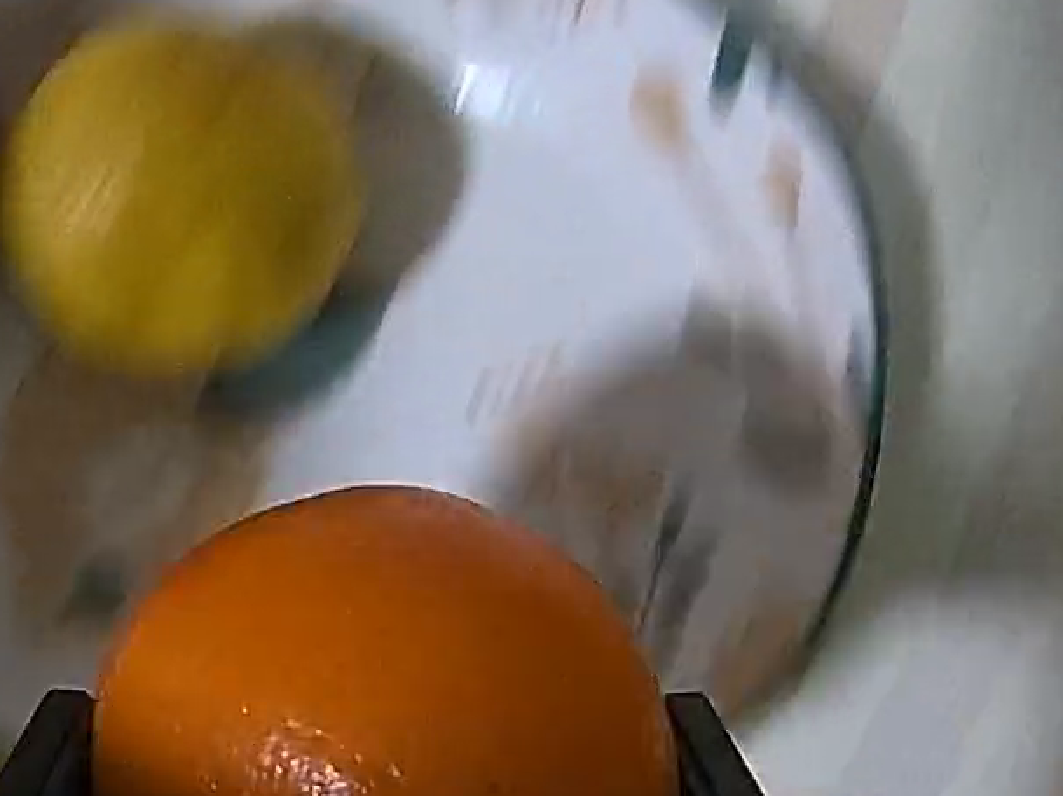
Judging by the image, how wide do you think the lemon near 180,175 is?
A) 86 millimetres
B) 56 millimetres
B) 56 millimetres

